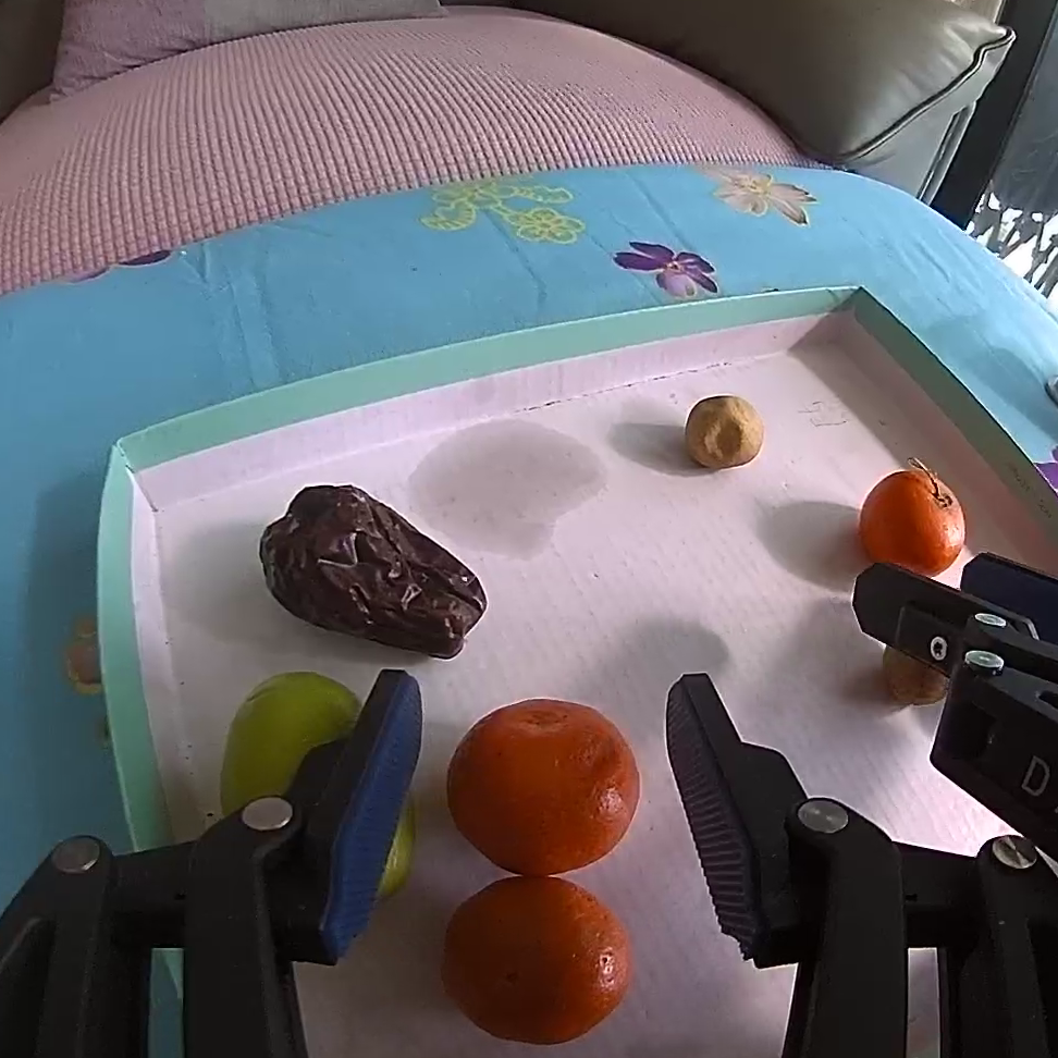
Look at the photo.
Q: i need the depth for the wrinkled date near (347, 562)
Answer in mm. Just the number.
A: 149
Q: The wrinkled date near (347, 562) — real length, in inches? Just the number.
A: 2.1
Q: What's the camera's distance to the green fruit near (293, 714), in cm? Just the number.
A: 11.9
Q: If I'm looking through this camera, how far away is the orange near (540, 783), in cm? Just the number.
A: 11.9
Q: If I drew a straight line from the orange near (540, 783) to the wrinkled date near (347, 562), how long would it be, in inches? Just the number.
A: 2.6
